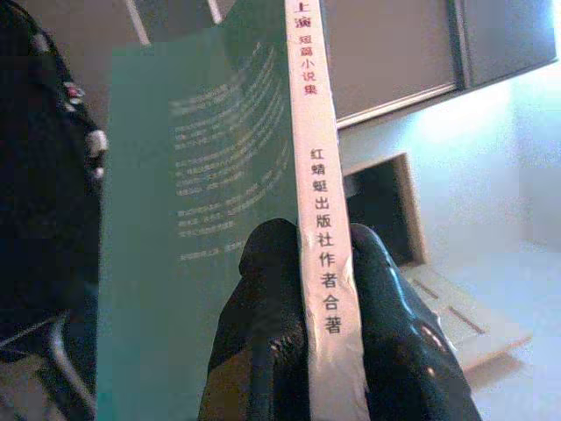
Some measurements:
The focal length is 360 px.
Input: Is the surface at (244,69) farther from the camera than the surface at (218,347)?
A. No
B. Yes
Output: B
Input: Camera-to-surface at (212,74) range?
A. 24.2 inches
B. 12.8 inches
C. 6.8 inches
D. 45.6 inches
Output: C
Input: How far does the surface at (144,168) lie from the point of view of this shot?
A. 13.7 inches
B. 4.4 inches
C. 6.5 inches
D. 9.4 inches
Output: C
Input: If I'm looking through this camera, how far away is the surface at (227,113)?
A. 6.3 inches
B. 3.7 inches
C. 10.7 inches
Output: A
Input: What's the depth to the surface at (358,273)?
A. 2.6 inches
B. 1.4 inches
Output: A
